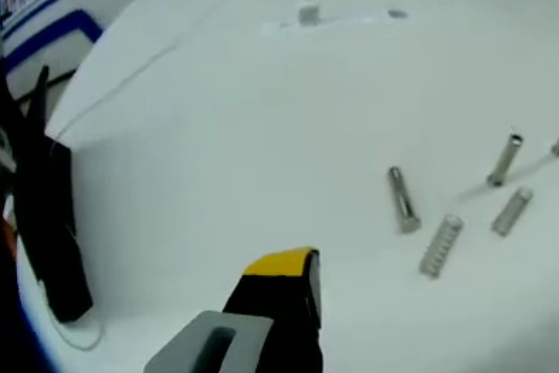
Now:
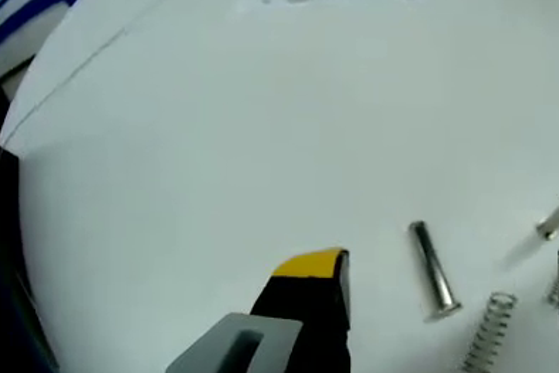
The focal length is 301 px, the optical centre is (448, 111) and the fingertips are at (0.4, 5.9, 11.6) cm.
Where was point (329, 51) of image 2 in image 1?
[336, 62]
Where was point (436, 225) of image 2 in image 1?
[409, 170]
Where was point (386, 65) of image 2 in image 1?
[381, 69]
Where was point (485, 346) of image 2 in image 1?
[435, 253]
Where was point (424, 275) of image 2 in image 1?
[395, 201]
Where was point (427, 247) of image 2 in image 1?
[398, 183]
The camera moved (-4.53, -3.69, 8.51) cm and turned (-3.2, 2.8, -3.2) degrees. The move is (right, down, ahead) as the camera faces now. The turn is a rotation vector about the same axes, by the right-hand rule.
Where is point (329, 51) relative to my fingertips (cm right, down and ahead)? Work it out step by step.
Match in image 1: (336, 62)
Lens distortion: too large to triangulate
Depth by eye ≈ 28.4 cm
Right of the camera ≈ -12.0 cm
Down from the camera ≈ -6.0 cm
From the fingertips = (right, down, depth) - fingertips = (-12.0, -6.0, 28.4) - (0.4, 5.9, 11.6) = (-12.4, -11.9, 16.8) cm
Between the fingers? no
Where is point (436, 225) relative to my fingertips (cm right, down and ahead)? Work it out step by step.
Match in image 1: (409, 170)
Lens distortion: small
With the camera's turn undone = (409, 170) rotated by (3.2, -2.8, 3.2) degrees = (392, 150)
Parallax in y = 150 - 225 = -75 px
Pixels from centre = 150 - 111 = 39 px
Depth = (focal length × move down - pixels from centre × move ahead) / parallax = (301 × (-3.69) - 39 × 8.51) / (-75) = (-1110.69 - 331.89) / (-75) = -1442.58 / (-75) = 19.2 cm
Right of the camera ≈ -0.8 cm
Down from the camera ≈ 7.7 cm
From the fingertips = (right, down, depth) - fingertips = (-0.8, 7.7, 19.2) - (0.4, 5.9, 11.6) = (-1.2, 1.8, 7.6) cm
Between the fingers? no
